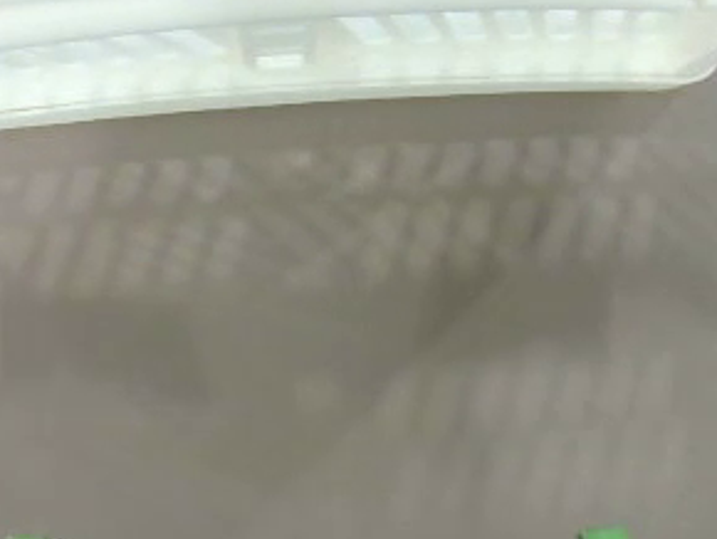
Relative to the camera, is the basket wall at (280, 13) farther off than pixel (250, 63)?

no

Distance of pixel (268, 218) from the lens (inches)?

8.8 in

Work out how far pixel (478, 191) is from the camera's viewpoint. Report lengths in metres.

0.227 m

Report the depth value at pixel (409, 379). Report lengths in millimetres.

226 mm

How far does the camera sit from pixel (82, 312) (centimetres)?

22.1 cm

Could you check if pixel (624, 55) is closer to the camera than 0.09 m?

no

